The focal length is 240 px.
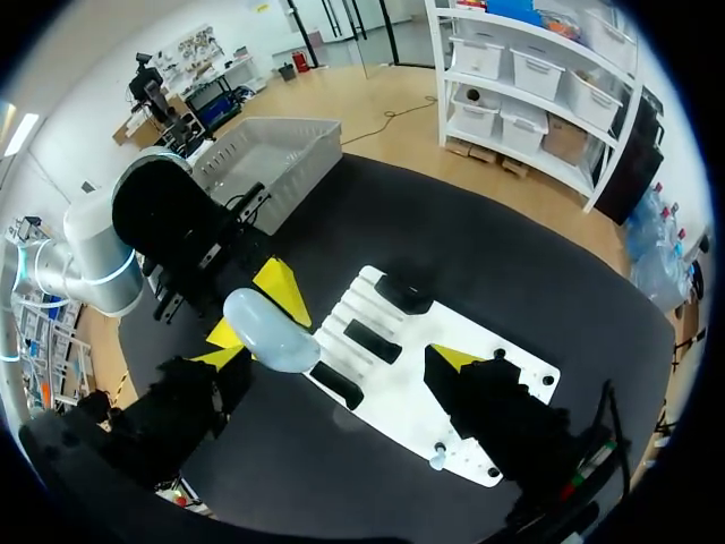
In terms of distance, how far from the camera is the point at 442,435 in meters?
0.19

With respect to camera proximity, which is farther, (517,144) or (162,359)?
(517,144)

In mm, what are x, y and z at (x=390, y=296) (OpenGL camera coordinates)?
(46, -35, -258)

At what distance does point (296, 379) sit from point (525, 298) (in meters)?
0.30

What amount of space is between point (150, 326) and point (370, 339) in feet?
1.50

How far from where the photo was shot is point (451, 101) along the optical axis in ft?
3.58

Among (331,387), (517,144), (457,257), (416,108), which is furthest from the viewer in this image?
(416,108)

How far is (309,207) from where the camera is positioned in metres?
0.39

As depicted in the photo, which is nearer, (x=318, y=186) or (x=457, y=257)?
(x=457, y=257)

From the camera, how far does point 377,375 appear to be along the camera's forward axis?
9.56 inches

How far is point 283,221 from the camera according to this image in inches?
15.39

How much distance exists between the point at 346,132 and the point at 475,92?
1.13 meters

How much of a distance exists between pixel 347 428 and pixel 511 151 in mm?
1594

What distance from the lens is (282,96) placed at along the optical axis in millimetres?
2585

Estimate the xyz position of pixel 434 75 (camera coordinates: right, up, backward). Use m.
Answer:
(1.044, 2.295, -2.085)

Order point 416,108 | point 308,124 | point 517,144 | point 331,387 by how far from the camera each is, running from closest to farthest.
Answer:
1. point 331,387
2. point 308,124
3. point 517,144
4. point 416,108

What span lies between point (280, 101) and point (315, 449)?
3.38m

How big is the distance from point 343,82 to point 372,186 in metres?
2.95

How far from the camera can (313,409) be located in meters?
0.24

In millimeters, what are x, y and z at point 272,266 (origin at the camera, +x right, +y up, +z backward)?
(-43, -1, -133)

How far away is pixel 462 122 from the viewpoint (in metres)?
1.20

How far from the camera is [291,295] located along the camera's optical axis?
12.8 centimetres

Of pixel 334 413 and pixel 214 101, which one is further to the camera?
pixel 214 101
